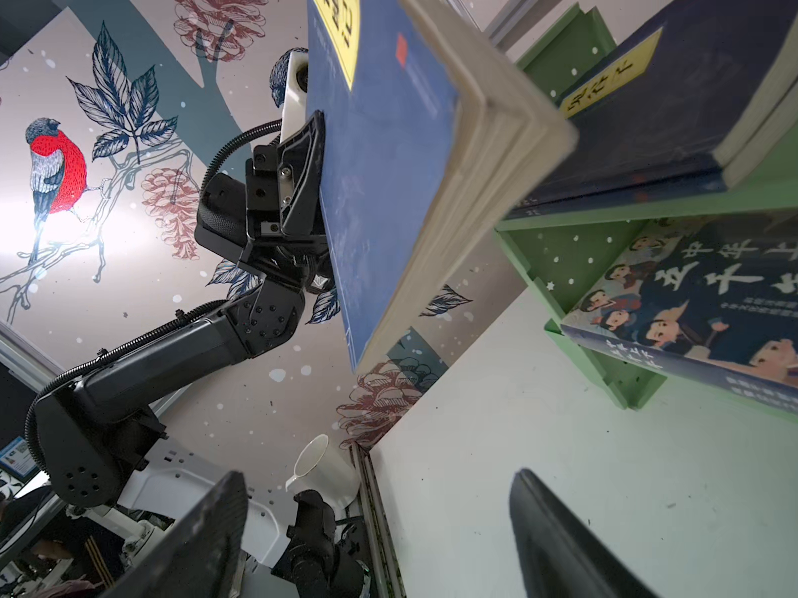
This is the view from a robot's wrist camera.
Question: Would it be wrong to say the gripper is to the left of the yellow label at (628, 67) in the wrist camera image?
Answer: no

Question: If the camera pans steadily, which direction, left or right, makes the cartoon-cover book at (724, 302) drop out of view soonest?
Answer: left

